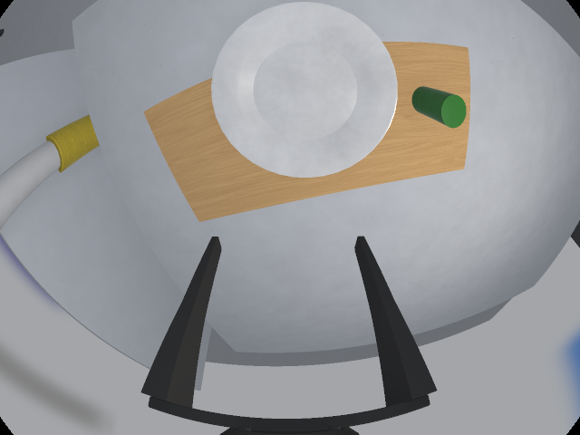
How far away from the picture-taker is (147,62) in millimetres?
205

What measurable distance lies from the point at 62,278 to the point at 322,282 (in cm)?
58.9

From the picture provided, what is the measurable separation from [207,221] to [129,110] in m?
0.239

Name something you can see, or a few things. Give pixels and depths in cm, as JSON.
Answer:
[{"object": "plate", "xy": [304, 90], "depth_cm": 24.3}, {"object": "cylinder", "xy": [439, 106], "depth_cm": 18.7}]

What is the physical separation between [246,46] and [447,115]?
9.74 inches

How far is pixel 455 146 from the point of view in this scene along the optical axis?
0.924ft

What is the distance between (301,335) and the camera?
0.698m

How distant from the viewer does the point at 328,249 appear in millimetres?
422

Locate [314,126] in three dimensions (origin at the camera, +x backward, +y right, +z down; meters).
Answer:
(-0.273, 0.032, -0.121)

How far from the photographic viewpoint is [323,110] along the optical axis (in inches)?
10.21

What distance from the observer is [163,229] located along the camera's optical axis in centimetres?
39.0

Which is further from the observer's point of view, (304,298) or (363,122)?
(304,298)

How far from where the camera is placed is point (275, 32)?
0.626ft

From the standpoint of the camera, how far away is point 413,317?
0.665 meters

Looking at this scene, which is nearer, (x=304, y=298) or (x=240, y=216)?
(x=240, y=216)

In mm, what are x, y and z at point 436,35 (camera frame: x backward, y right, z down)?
(-179, 203, -252)

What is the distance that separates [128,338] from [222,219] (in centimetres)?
46.1

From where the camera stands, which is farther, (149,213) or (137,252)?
(137,252)
